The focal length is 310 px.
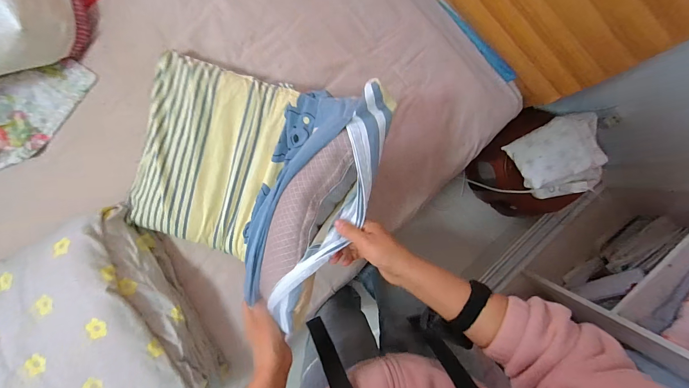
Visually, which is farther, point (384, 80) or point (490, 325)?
point (384, 80)

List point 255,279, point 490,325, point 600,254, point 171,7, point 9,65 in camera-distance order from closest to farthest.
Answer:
1. point 490,325
2. point 255,279
3. point 9,65
4. point 171,7
5. point 600,254

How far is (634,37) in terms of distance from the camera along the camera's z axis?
530mm

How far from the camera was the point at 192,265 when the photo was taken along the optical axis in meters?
0.809

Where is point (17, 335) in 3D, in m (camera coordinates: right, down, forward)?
(-0.679, 0.294, 0.646)

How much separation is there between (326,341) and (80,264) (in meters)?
0.542

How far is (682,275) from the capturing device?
2.359 feet

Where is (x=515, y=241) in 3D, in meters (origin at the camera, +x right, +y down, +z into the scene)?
(0.664, 0.182, 1.206)

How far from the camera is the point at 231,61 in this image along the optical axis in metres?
0.779

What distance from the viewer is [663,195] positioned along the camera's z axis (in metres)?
1.239

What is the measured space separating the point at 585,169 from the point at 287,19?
3.036 feet

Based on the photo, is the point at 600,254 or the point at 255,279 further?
the point at 600,254

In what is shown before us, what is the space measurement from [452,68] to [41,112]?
1.012 m

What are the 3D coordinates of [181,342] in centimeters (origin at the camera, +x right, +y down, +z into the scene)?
(-36.5, 33.3, 69.8)

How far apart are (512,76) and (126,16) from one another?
0.954 m

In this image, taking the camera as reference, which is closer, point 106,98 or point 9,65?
point 9,65

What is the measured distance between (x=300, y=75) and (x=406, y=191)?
400mm

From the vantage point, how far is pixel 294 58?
0.796 m

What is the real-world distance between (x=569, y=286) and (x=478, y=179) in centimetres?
55.2

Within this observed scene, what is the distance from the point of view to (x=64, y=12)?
2.270ft

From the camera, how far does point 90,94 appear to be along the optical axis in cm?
77.4

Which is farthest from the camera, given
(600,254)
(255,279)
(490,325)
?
(600,254)

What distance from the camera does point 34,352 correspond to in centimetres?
64.0
